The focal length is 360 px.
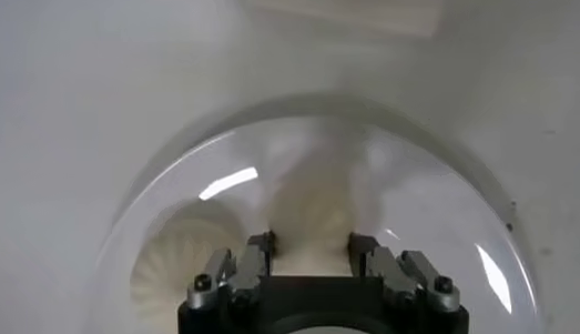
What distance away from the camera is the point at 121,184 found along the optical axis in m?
0.28

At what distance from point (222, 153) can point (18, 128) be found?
17.2cm

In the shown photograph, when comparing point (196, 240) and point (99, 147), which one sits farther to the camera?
point (99, 147)

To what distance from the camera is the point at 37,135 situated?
0.29m

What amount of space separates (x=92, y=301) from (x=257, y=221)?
0.13m

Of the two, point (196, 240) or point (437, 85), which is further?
point (437, 85)

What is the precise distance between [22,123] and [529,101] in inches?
15.50

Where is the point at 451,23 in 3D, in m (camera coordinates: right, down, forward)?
(0.124, -0.110, 0.273)

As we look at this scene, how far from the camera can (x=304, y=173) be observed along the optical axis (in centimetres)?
26.1

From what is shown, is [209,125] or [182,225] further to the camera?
[209,125]

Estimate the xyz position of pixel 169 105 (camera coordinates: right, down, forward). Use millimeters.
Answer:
(-94, -48, 282)

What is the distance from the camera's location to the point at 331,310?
5.54 inches

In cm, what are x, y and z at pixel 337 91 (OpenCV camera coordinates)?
(3.6, -5.8, 27.6)

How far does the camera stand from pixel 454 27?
0.894 feet

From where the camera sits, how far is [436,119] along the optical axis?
0.27 metres

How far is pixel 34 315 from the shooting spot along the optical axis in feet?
0.93

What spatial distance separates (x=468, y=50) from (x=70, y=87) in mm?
312

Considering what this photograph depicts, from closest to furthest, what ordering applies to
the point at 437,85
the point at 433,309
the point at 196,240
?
1. the point at 433,309
2. the point at 196,240
3. the point at 437,85

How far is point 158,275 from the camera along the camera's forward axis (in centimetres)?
24.0

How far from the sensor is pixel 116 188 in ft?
0.93

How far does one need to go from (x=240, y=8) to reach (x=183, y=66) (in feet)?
0.21

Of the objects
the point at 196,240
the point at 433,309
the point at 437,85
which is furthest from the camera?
the point at 437,85

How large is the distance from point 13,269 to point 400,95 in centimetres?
32.8
